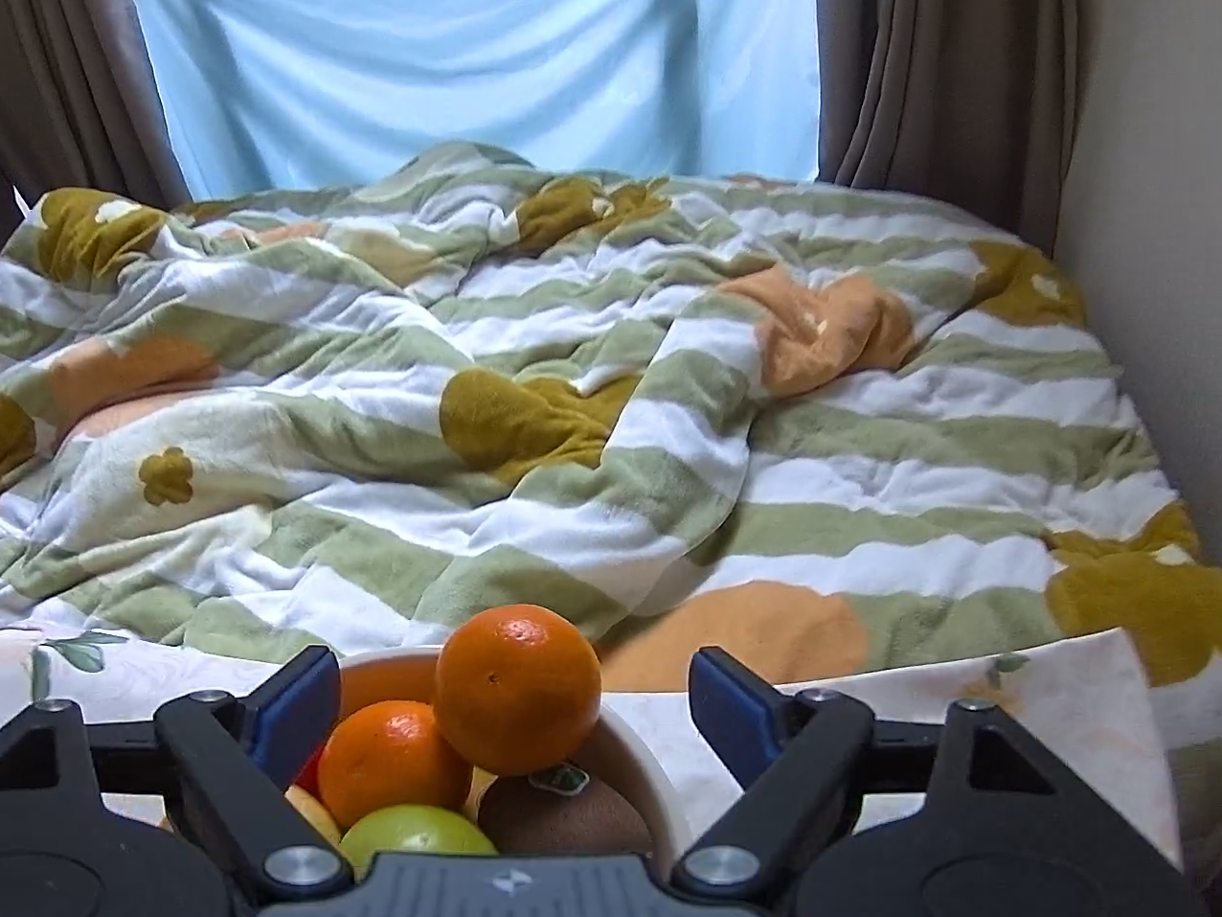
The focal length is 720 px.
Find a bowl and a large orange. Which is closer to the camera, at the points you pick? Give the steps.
Bowl: pixel (614, 754), depth ≈ 23.7 cm
Large orange: pixel (518, 680), depth ≈ 21.4 cm
Depths: 21.4 < 23.7
Closer to the camera: large orange
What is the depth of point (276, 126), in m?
1.273
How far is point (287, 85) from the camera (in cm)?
120.7
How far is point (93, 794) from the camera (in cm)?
6.3
